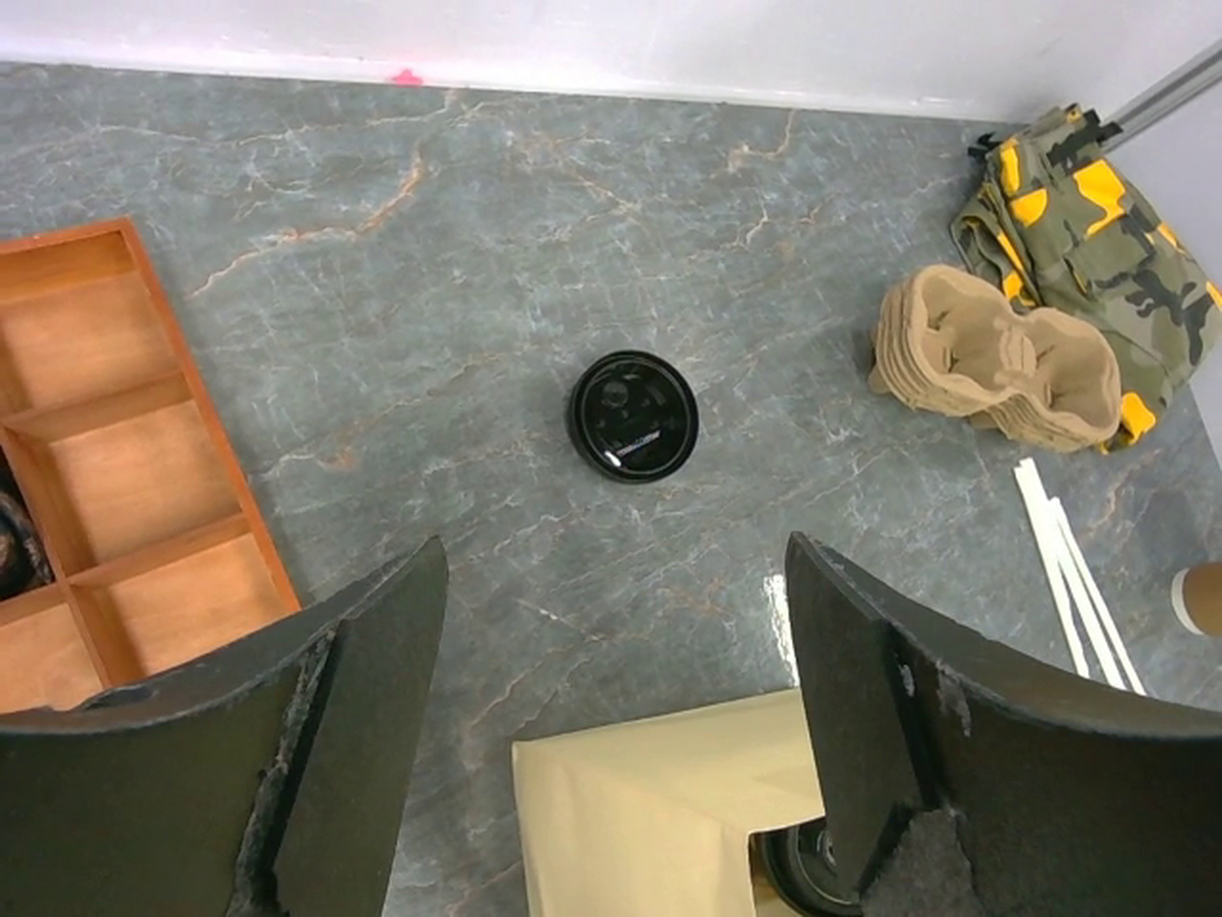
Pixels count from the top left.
Can I get the width of the black lid? -> ~8.9 cm.
I'd like to know which is nearer the camera: the black lid or the orange-brown wooden divider tray. -> The orange-brown wooden divider tray.
In this picture, how far from the camera is the tan paper bag? -> ~27.1 cm.
